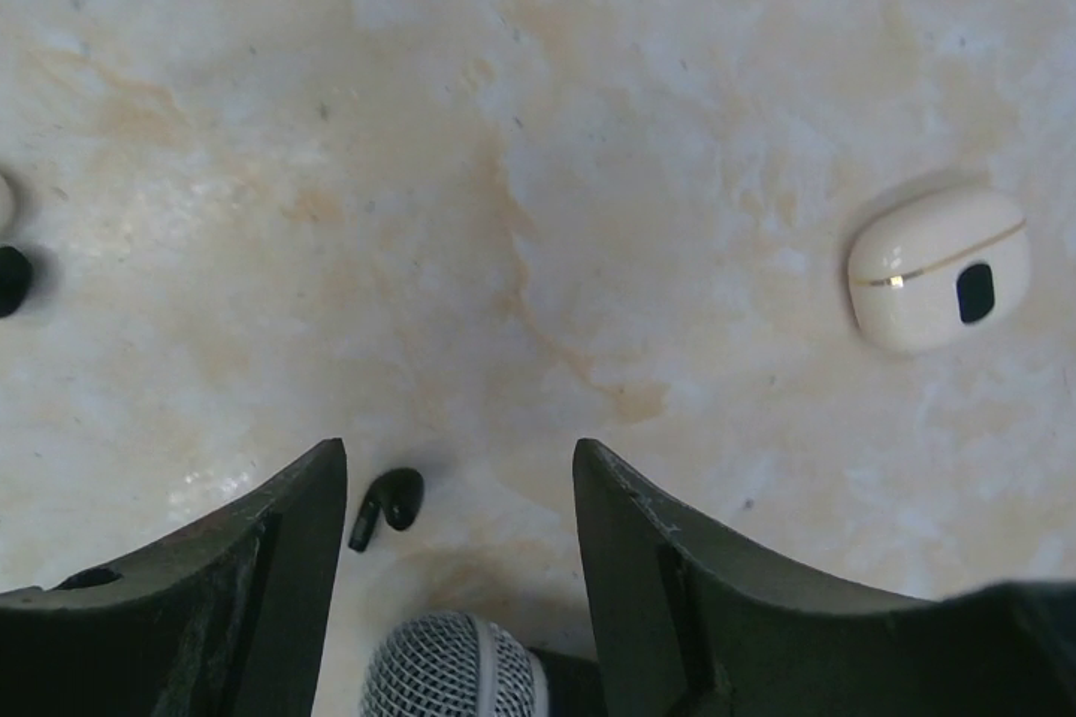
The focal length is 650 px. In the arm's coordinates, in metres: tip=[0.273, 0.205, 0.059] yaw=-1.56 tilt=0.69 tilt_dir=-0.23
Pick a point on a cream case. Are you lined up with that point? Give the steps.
Cream case: at (940, 254)
Where the gripper would land, going straight down: (432, 402)
Offset right in the picture ≈ 0.144 m
Offset up in the picture ≈ 0.044 m
Picture right, in the arm's axes = (cos(yaw), sin(yaw)) = (cos(-1.56), sin(-1.56)) = (0.011, -1.000)
Picture up, in the arm's axes = (-sin(yaw), cos(yaw)) = (1.000, 0.011)
Move = offset right · picture right + offset up · picture up = 0.144 · (0.011, -1.000) + 0.044 · (1.000, 0.011) = (0.046, -0.144) m
Target = tip + move = (0.273, 0.205) + (0.046, -0.144) = (0.319, 0.061) m
Length of the move = √(0.046² + (-0.144)²) = 0.151 m
Lined up (within 0.02 m)? 0.151 ≥ 0.02, so no
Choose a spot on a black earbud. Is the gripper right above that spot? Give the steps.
Black earbud: at (395, 493)
Where the gripper would land, going straight down: (432, 402)
Offset right in the picture ≈ -0.012 m
Offset up in the picture ≈ -0.025 m
Picture right, in the arm's axes = (cos(yaw), sin(yaw)) = (cos(-1.56), sin(-1.56)) = (0.011, -1.000)
Picture up, in the arm's axes = (-sin(yaw), cos(yaw)) = (1.000, 0.011)
Move = offset right · picture right + offset up · picture up = -0.012 · (0.011, -1.000) + (-0.025) · (1.000, 0.011) = (-0.025, 0.012) m
Target = tip + move = (0.273, 0.205) + (-0.025, 0.012) = (0.248, 0.217) m
Length of the move = √((-0.025)² + 0.012²) = 0.028 m
Lined up (within 0.02 m)? 0.028 ≥ 0.02, so no
